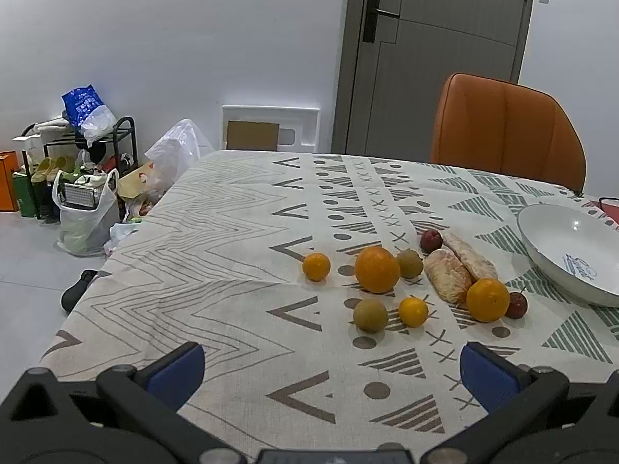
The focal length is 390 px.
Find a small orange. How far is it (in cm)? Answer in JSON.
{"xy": [377, 268], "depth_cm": 33.6}
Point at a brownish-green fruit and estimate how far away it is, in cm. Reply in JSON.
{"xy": [371, 313], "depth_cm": 30.3}
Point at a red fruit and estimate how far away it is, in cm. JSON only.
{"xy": [432, 240], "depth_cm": 41.0}
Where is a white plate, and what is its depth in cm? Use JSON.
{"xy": [579, 252], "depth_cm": 45.2}
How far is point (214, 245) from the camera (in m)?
0.381
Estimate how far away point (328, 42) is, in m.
1.584
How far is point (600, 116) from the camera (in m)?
1.125
